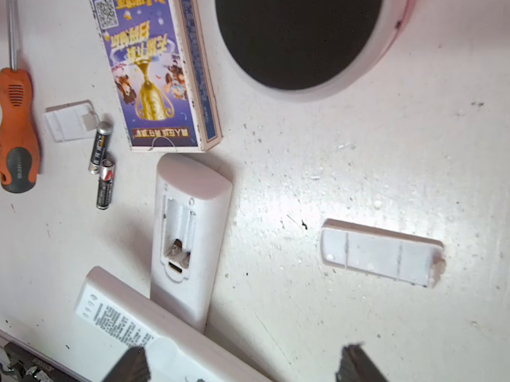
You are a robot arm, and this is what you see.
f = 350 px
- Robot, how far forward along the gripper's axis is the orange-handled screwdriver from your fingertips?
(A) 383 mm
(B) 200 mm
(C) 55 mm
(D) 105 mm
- (B) 200 mm
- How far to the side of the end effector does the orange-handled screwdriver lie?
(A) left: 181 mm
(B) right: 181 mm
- (A) left: 181 mm
